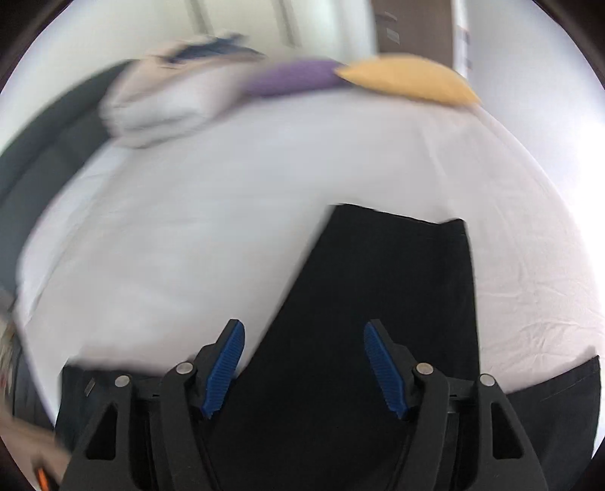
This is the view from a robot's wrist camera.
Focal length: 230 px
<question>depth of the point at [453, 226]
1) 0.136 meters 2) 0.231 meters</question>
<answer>2</answer>
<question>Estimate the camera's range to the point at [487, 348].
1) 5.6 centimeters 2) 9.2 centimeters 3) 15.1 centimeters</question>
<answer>3</answer>
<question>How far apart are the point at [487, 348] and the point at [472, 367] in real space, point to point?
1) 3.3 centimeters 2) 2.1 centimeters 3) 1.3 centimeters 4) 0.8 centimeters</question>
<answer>1</answer>
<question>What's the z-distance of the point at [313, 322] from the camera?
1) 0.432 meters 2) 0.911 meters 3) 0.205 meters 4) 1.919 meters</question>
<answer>3</answer>
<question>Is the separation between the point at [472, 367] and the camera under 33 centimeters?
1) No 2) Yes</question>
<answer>2</answer>
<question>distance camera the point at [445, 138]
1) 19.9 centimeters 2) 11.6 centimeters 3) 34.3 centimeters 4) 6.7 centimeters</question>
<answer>3</answer>
